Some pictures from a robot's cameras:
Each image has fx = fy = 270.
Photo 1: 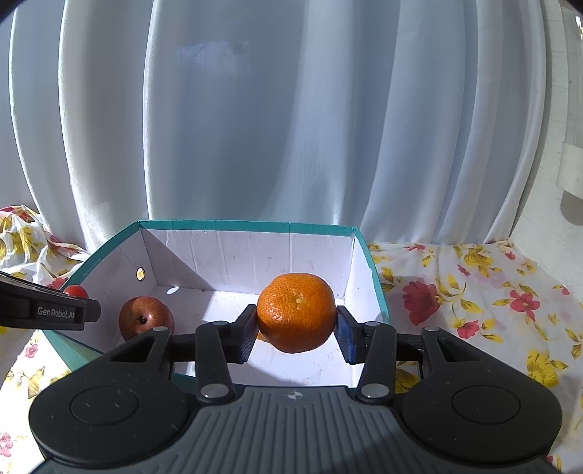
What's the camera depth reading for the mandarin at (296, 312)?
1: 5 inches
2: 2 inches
1
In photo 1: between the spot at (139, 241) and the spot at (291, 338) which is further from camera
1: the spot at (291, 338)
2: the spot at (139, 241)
2
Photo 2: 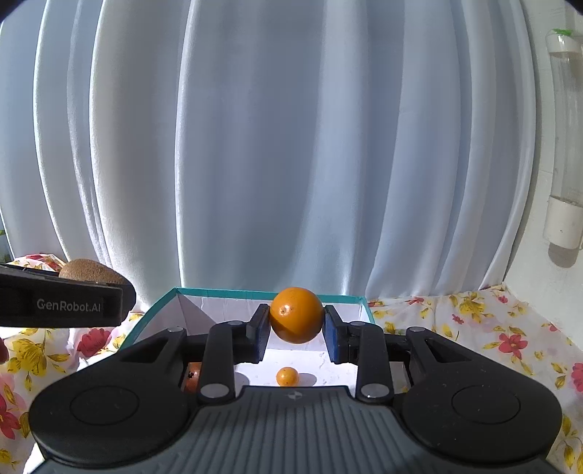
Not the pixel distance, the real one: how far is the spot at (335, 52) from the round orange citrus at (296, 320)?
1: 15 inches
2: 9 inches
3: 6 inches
1
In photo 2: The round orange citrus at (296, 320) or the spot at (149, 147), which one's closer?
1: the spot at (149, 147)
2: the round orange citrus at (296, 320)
2
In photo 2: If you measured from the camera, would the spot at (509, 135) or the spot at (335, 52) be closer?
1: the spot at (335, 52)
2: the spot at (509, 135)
1
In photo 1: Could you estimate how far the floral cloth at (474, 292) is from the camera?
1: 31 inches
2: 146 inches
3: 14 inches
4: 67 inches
3
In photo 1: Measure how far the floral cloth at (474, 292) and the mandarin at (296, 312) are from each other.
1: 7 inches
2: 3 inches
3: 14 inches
3
